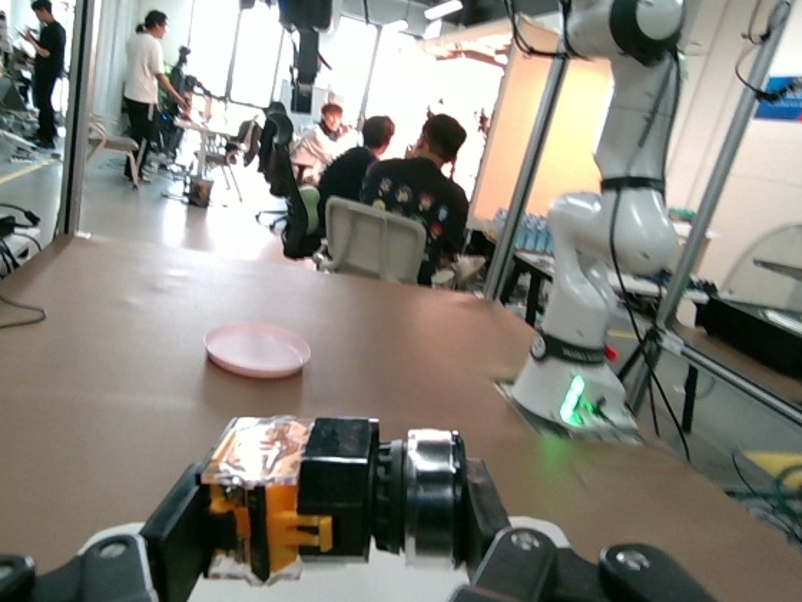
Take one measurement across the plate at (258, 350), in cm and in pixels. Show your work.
Physical span ≈ 18.4 cm
Opposite edges: (208, 350), (310, 350)
Span in pixels = 310 - 208 = 102 px
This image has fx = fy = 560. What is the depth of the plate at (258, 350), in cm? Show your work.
Distance from the camera = focal length × physical span / span in pixels = 560 × 18.4 / 102 = 101.0 cm
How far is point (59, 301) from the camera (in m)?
1.008
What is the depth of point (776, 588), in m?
0.679
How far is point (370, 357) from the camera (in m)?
1.088
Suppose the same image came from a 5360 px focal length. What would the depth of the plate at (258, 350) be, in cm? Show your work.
Distance from the camera = focal length × physical span / span in pixels = 5360 × 18.4 / 102 = 966.9 cm
